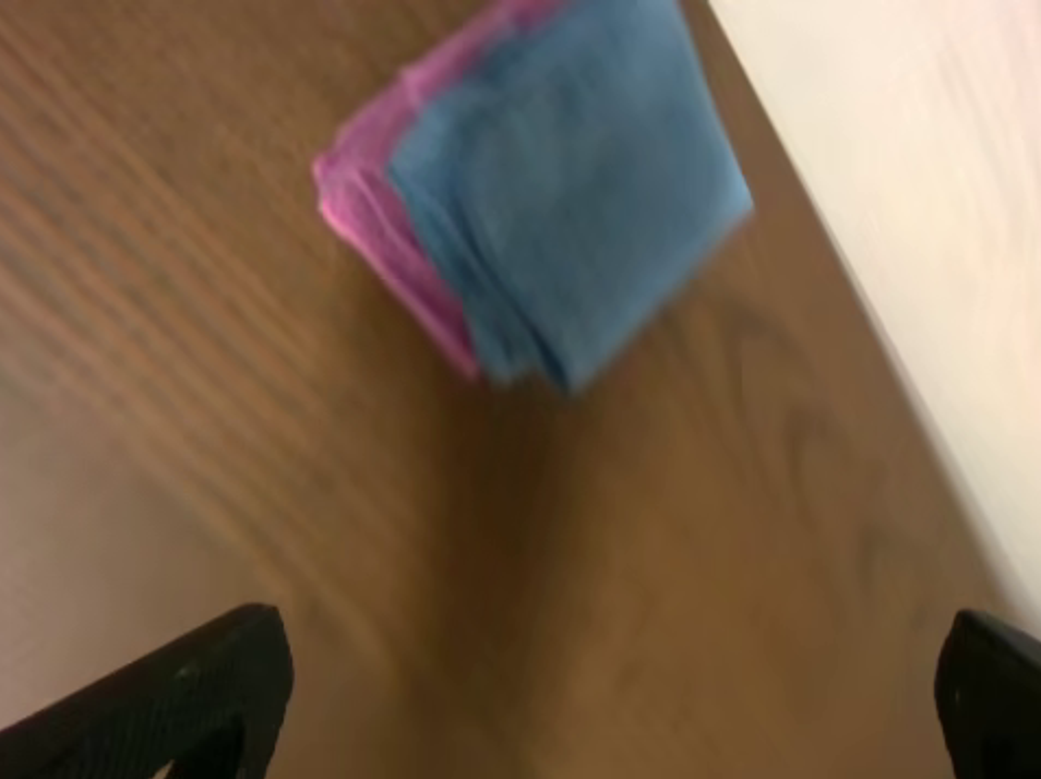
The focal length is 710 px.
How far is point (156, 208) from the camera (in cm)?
24.7
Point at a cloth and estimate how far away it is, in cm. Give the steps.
Location: (566, 175)
Endpoints: (507, 40), (645, 320)
Size in the image = sqrt((645 - 507)**2 + (320 - 40)**2) = 312 px
Real size ~ 11.8 cm
Distance = focal length * real size / size in the image = 710 * 11.8 / 312 = 26.9 cm
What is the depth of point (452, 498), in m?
0.317
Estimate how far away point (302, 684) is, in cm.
28.4
